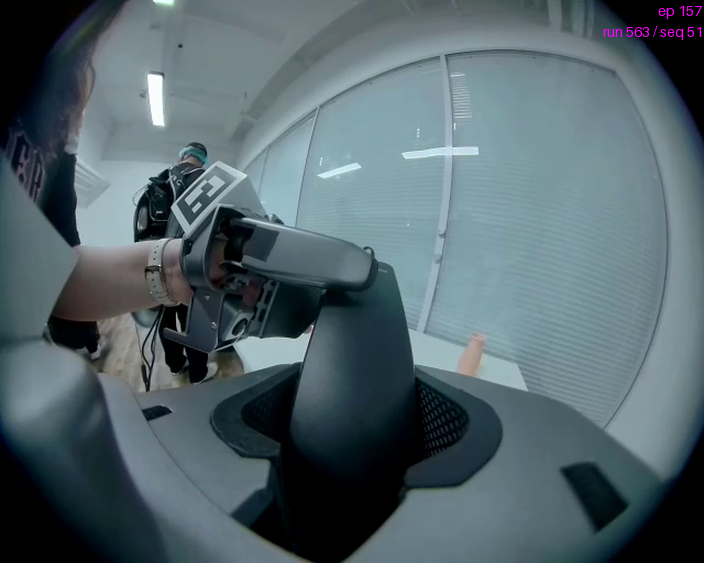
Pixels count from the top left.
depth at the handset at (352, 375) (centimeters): 8.1
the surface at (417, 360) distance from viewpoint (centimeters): 46.9
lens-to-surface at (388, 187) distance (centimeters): 70.6
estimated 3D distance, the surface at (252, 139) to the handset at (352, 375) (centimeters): 356.3
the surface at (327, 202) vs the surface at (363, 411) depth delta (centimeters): 89.1
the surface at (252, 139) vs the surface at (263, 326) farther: surface at (252, 139)
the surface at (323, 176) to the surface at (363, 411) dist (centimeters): 118.0
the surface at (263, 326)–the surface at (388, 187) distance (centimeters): 77.6
